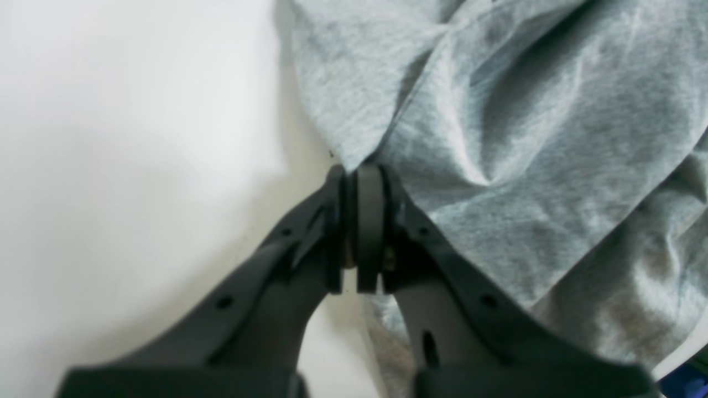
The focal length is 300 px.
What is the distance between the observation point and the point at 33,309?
0.560 ft

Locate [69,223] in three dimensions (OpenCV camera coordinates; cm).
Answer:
(-16.2, 1.2, 16.6)

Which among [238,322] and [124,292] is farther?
[124,292]

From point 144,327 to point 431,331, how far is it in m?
0.167

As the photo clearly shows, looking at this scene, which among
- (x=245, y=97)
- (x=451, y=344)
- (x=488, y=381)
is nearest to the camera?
(x=488, y=381)

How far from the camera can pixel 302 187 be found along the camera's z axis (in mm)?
155

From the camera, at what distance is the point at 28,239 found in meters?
0.170

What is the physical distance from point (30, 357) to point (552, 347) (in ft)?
0.872

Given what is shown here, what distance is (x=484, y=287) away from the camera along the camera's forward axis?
6.6 cm

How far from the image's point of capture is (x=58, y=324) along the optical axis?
16.9 cm

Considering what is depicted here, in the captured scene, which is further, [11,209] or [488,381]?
[11,209]

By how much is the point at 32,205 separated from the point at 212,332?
19.8cm

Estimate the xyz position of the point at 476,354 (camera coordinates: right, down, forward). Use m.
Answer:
(0.022, 0.029, 0.056)

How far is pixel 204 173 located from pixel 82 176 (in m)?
0.071

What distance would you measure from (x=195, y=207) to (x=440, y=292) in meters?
0.141

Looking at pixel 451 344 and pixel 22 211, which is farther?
pixel 22 211

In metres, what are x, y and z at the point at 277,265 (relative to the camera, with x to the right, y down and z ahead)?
(-0.020, 0.015, 0.072)

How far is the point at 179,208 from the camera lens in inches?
6.30

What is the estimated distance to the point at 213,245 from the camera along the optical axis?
161 millimetres

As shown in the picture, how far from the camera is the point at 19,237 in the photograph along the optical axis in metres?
0.170

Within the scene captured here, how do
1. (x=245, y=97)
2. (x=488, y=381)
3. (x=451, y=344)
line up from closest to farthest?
(x=488, y=381), (x=451, y=344), (x=245, y=97)

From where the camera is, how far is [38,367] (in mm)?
171

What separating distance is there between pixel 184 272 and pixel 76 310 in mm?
71
